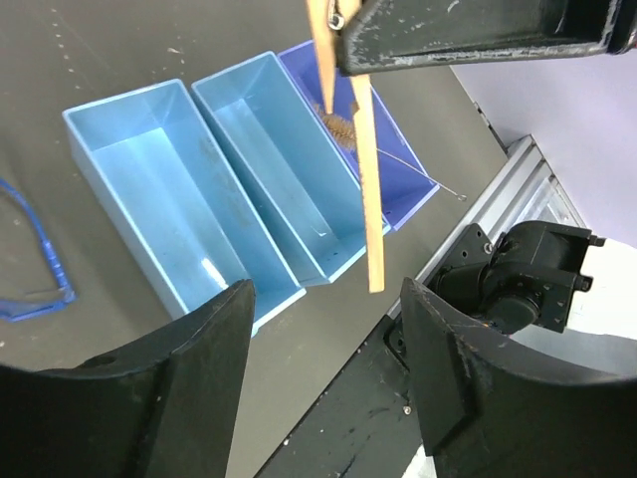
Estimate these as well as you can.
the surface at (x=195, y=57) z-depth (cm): 34
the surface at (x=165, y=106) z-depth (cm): 27
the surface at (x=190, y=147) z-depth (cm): 29
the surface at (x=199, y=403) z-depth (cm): 9
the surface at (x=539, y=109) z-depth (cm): 56
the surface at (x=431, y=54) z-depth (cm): 13
